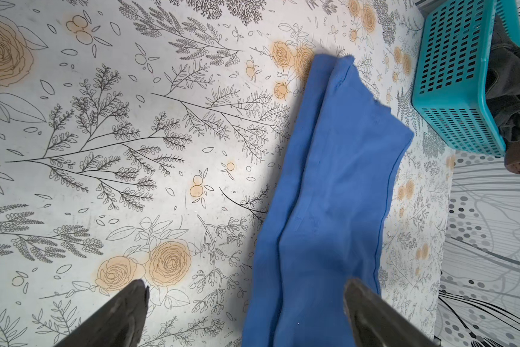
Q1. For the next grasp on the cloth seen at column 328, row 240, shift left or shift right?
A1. I'm going with right.

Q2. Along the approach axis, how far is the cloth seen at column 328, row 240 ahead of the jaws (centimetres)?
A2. Close to 13.6 cm.

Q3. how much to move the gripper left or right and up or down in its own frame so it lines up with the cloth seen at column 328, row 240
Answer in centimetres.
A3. You'd move 11.5 cm to the right and 10.6 cm down.

